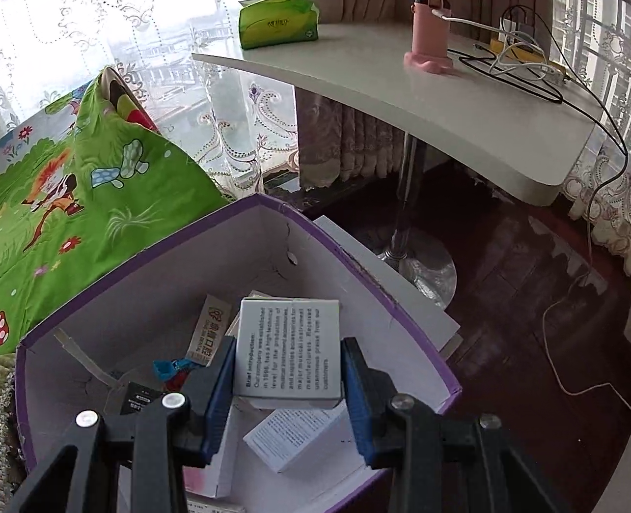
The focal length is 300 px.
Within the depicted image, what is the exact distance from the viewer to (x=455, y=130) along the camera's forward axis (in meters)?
0.182

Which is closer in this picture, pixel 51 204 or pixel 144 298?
pixel 144 298

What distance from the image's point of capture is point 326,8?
60.2cm

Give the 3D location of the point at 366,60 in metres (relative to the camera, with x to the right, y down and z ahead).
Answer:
(0.066, -0.238, 0.310)

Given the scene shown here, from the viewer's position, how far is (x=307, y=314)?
0.116m

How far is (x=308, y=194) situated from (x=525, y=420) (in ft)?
3.503

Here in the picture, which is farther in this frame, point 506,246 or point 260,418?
point 506,246

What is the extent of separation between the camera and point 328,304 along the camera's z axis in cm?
11.9

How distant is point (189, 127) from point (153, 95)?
0.148m

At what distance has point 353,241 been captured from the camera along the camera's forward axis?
399 mm

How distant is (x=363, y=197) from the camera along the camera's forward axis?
45.36 inches

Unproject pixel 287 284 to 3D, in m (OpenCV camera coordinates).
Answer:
(-0.032, 0.032, 0.347)

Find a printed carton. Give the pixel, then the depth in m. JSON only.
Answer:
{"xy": [289, 350], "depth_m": 0.106}

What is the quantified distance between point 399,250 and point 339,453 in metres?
0.709

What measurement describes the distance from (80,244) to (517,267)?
4.270 ft

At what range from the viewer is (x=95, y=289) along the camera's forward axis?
219 millimetres

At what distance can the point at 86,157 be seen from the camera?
0.337 metres

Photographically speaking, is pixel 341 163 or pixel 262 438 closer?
pixel 262 438
